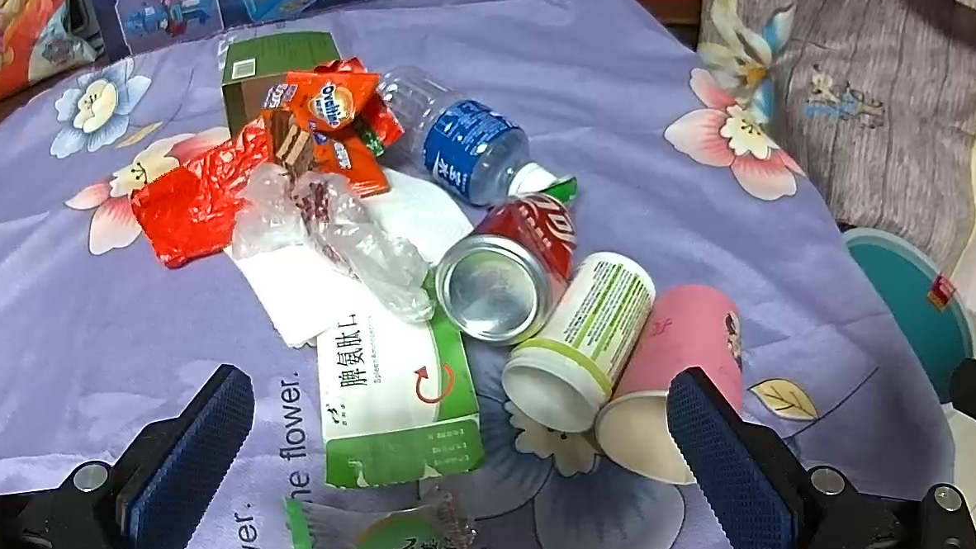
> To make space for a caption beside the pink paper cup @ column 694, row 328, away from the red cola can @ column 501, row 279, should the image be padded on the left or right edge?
right
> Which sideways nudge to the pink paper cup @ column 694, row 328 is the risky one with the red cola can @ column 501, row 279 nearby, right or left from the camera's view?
left
